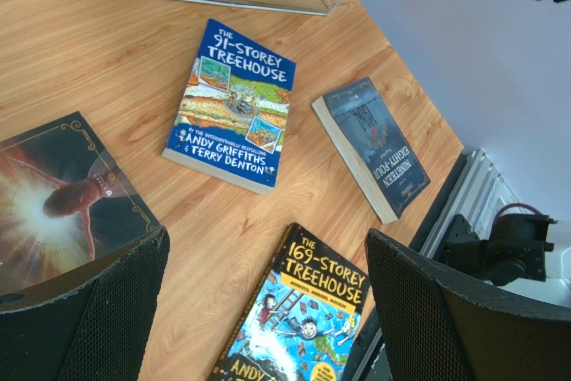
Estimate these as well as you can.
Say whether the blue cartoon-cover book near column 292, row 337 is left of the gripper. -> no
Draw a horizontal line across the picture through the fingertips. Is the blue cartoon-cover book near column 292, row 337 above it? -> no
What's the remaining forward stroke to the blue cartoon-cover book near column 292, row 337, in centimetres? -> 3.6 centimetres
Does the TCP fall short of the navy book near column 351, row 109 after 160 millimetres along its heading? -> yes
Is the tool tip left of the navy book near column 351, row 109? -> yes
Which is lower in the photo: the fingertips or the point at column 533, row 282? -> the point at column 533, row 282
